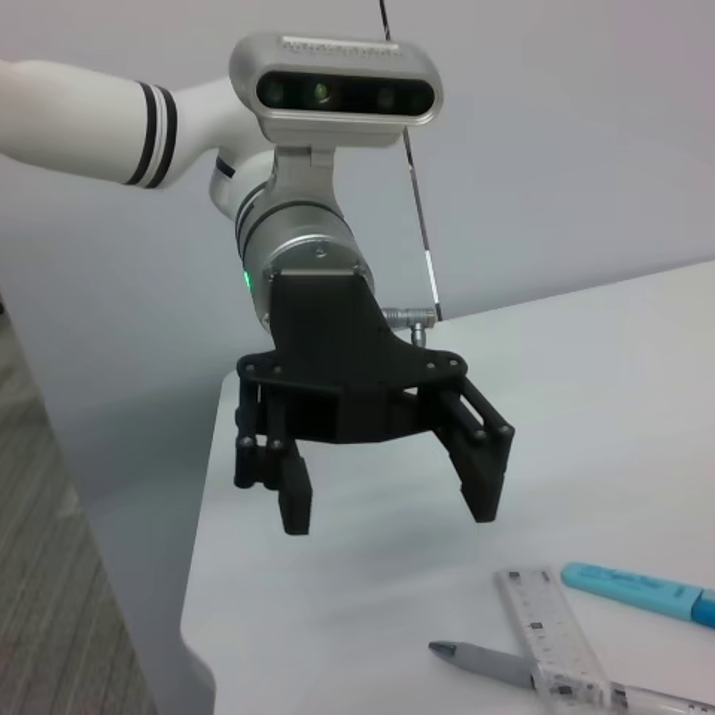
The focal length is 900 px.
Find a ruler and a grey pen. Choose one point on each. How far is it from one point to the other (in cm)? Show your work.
Ruler: at (571, 681), depth ≈ 39.4 cm
Grey pen: at (490, 663), depth ≈ 41.4 cm
Gap across the image ≈ 3.1 cm
Depth gap = 41.4 - 39.4 = 2.0 cm
Total distance = sqrt(gap across the image^2 + depth gap^2) = sqrt(3.1^2 + 2.0^2) = 3.7 cm
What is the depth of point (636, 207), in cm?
83.7
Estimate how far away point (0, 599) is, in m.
2.025
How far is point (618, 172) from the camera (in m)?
0.824
